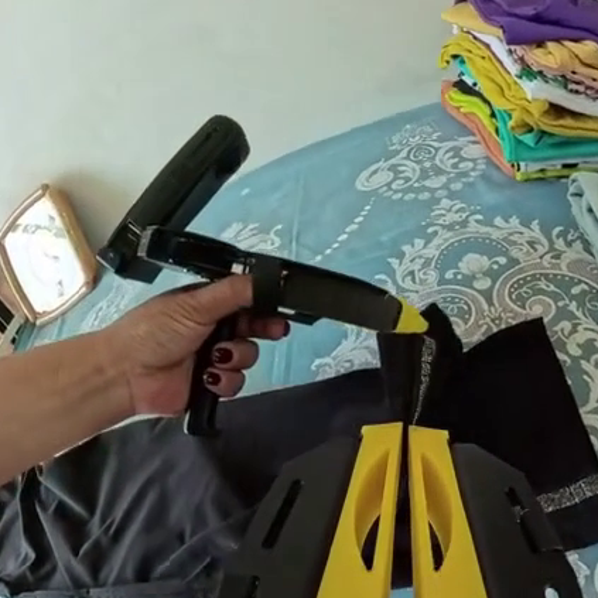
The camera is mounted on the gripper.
Operator: what is distance of the spot at pixel (484, 399) to the camera
Robot: Roughly 25.3 cm
Operator: Guess how far the spot at pixel (593, 110) is from the lens.
Robot: Roughly 32.8 cm
Operator: Which is nearest the camera out of the spot at pixel (421, 256) and the spot at pixel (190, 126)?
Robot: The spot at pixel (421, 256)
Operator: Which of these two is further from the camera: the spot at pixel (123, 388), the spot at pixel (567, 105)?
Robot: The spot at pixel (567, 105)
Operator: the depth at the spot at pixel (78, 585)?
Robot: Roughly 33.3 cm
